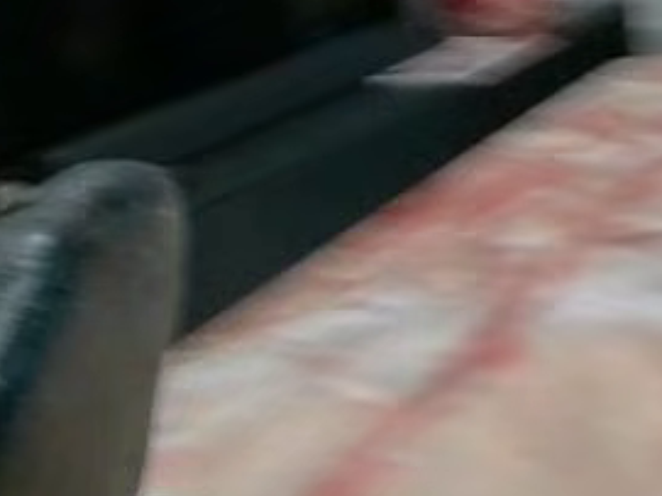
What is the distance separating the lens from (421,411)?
14.85 inches

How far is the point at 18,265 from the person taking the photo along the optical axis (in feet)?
0.231

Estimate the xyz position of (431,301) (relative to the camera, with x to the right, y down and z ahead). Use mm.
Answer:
(47, 25, 467)

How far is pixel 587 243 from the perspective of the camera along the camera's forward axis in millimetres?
489

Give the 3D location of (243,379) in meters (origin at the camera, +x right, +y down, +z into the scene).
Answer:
(-0.038, 0.057, 0.437)

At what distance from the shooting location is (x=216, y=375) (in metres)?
0.448

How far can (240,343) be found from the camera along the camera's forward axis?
474 millimetres

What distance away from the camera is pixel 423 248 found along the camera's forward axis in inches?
20.98

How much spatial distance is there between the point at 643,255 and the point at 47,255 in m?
0.421

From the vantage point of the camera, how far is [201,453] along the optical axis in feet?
1.271

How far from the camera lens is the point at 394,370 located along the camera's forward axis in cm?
41.3

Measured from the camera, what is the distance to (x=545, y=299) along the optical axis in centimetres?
44.1

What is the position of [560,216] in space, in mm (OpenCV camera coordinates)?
(123, -17, 528)
